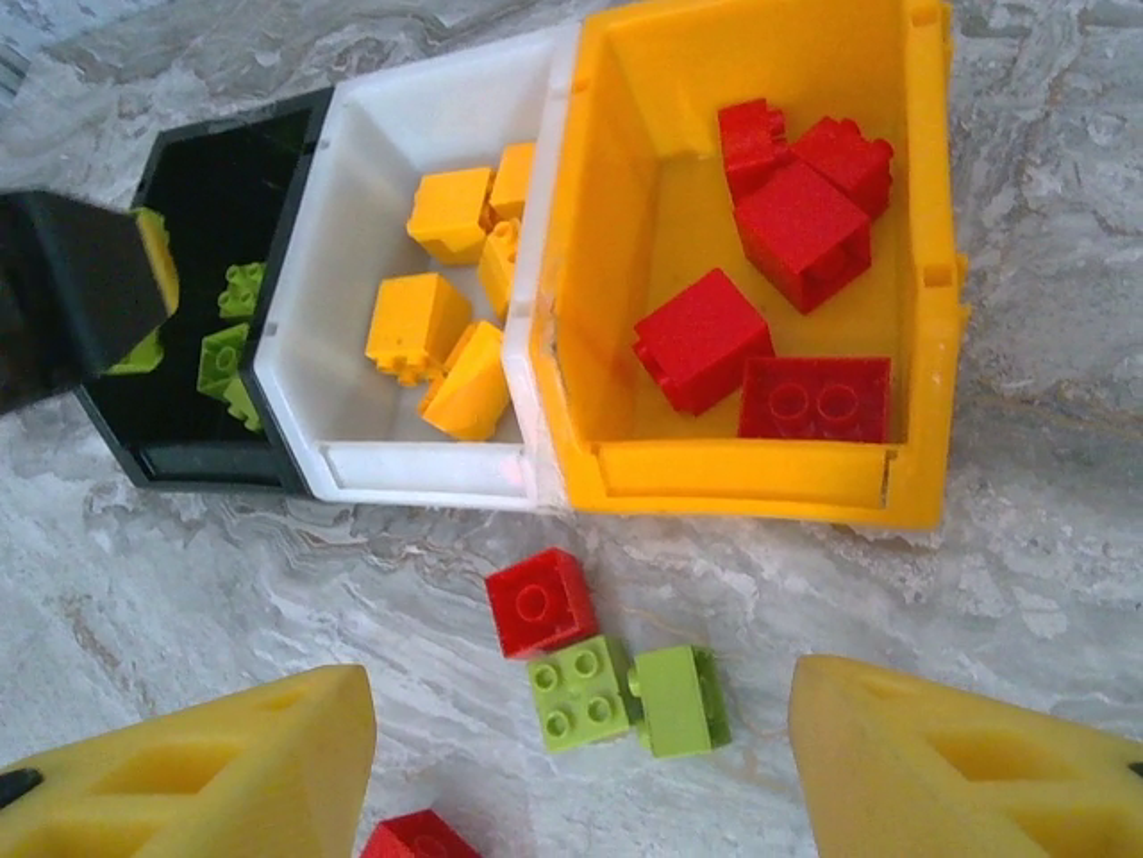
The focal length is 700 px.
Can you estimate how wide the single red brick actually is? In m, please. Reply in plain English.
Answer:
Looks like 0.036 m.
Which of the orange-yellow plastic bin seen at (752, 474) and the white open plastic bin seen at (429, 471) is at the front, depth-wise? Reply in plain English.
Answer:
The orange-yellow plastic bin is in front.
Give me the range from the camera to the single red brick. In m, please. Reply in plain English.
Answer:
About 0.260 m from the camera.
